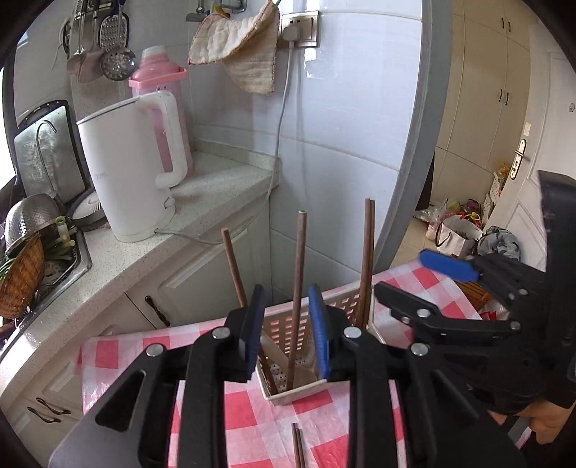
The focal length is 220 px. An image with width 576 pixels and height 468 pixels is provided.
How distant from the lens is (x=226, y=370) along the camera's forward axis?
65 mm

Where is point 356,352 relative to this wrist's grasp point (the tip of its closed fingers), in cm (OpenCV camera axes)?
(2.5, 0.6, -6.2)

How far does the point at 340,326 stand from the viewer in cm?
8.5

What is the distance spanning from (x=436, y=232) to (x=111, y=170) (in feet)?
6.385

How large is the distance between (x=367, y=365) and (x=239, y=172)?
1.842 ft

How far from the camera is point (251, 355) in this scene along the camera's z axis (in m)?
0.074

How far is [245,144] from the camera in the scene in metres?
0.582

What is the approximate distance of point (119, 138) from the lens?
245 millimetres

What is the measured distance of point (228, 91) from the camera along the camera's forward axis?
1.653 ft

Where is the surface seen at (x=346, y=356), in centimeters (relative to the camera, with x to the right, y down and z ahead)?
(2.2, 4.3, 7.0)

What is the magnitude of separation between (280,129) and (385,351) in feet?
1.703

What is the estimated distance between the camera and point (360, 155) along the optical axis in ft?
1.348

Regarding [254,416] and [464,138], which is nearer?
[254,416]

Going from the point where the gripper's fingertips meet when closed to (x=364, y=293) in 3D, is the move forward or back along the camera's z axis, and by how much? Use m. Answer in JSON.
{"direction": "forward", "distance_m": 0.106}

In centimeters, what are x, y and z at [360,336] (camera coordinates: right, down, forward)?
(2.8, 3.8, 7.6)

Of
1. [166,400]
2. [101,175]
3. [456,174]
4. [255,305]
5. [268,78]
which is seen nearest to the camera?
[166,400]

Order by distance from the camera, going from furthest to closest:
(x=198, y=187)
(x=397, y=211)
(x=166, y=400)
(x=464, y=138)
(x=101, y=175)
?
(x=464, y=138), (x=397, y=211), (x=198, y=187), (x=101, y=175), (x=166, y=400)

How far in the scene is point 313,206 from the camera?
0.563m

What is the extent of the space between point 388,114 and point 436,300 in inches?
15.27

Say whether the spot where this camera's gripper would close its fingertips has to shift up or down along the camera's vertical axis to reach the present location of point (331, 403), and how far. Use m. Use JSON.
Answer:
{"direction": "down", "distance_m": 0.207}

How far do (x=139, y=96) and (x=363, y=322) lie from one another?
45.7cm

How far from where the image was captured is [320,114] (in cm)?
40.8

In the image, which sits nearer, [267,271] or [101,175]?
[101,175]

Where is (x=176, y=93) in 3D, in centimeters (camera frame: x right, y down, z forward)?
(-26.3, -34.2, 40.0)

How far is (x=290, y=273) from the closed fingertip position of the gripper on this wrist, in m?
0.659

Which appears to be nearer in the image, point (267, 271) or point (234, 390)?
point (234, 390)

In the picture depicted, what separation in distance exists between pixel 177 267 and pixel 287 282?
46.4 cm
